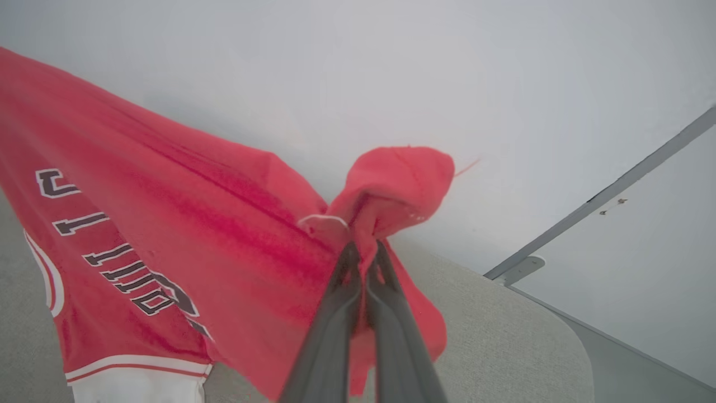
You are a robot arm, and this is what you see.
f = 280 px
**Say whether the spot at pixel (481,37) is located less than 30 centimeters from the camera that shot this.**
no

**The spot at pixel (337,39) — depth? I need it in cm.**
approx. 42.5 centimeters

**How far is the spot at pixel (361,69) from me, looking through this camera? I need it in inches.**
approx. 17.7 inches

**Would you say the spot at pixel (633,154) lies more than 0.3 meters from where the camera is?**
yes

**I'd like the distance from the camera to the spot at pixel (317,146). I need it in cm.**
approx. 60.5 centimeters

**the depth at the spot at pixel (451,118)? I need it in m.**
approx. 0.461 meters

